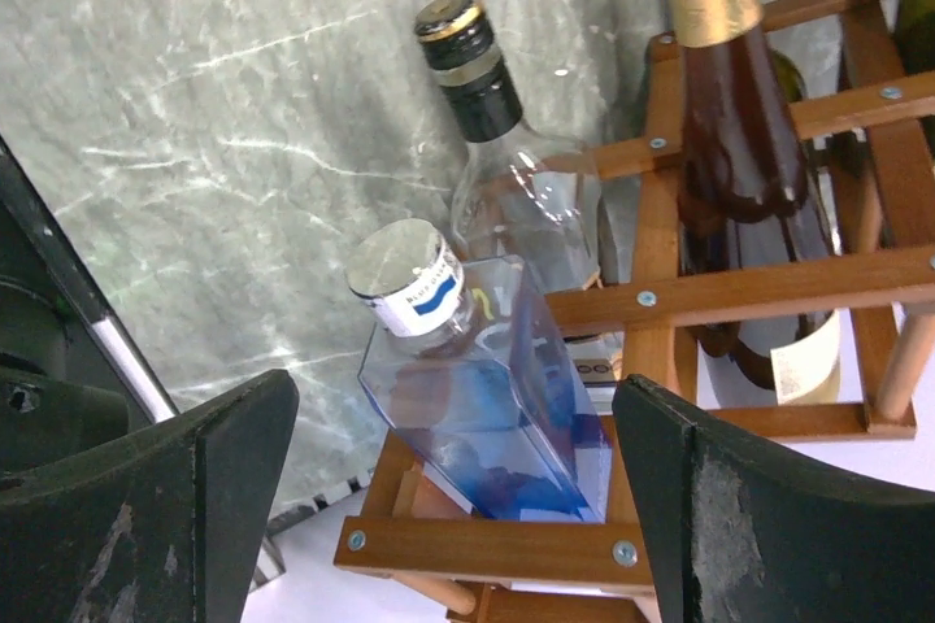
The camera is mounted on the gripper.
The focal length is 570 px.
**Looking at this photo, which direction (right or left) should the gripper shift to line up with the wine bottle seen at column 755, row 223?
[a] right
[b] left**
a

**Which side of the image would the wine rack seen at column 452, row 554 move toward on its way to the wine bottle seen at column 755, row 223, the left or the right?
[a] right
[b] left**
a

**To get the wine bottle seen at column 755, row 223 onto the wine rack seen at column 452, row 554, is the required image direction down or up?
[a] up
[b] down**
b

